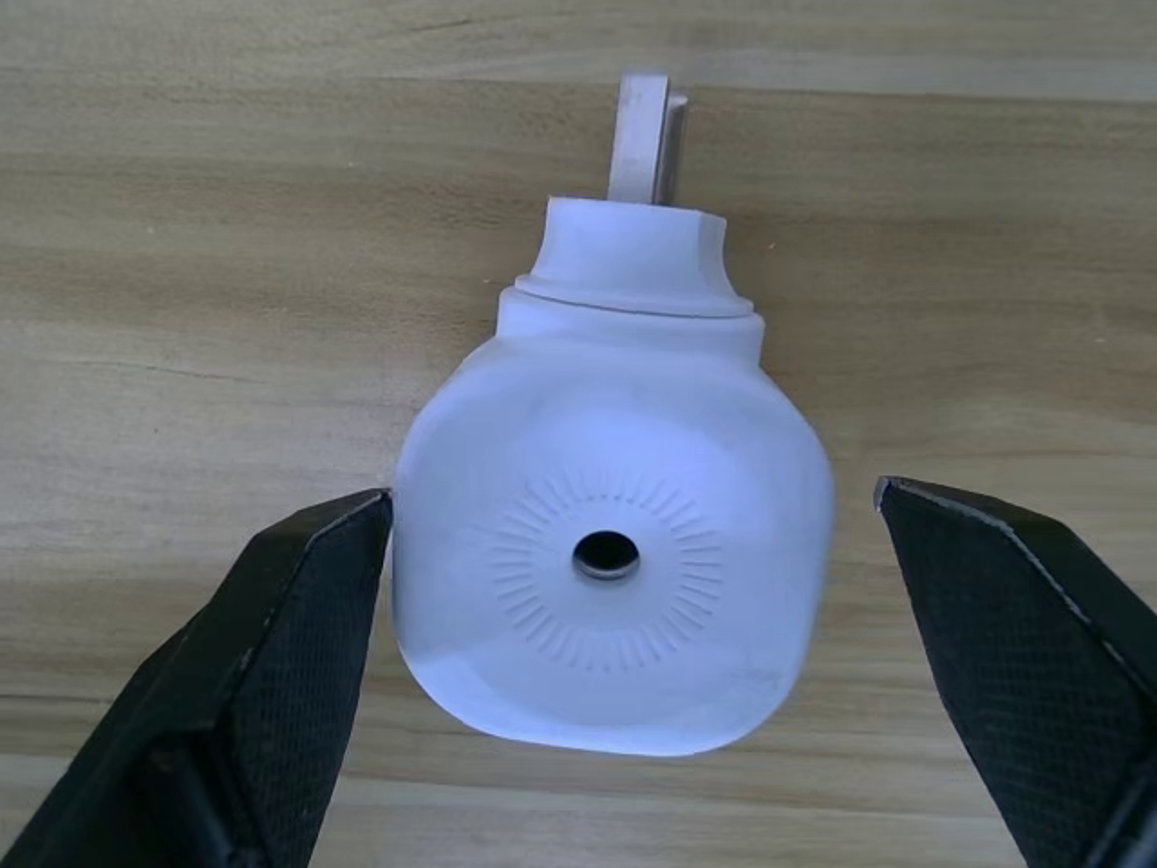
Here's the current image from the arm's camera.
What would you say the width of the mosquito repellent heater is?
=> 48 millimeters.
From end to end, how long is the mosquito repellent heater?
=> 89 millimeters.
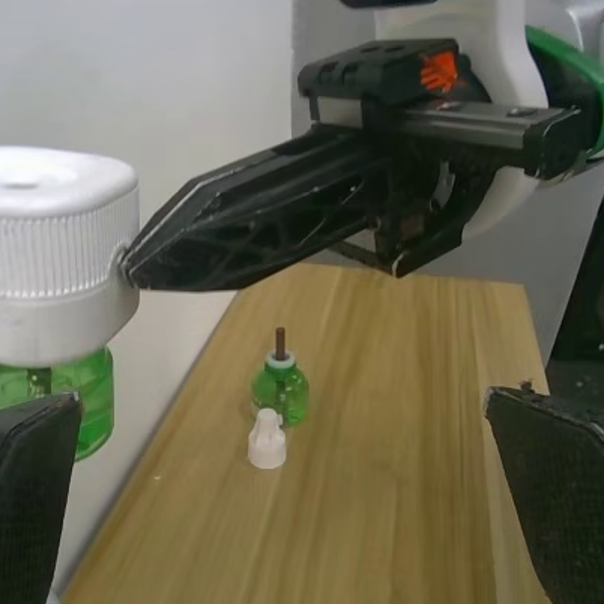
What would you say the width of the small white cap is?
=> 26 millimeters.
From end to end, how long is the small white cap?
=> 42 millimeters.
